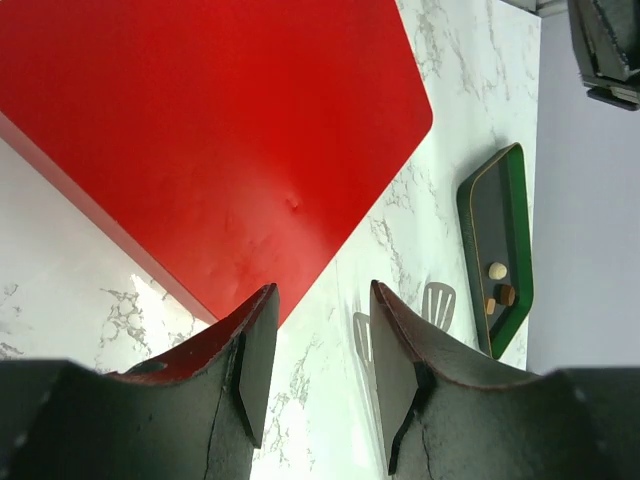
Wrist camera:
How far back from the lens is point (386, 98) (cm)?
roughly 28.7 cm
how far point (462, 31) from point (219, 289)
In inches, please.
roughly 17.8 in
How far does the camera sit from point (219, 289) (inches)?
roughly 8.4 in
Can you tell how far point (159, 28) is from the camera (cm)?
roughly 17.5 cm
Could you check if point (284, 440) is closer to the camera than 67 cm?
yes
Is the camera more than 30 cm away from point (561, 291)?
yes
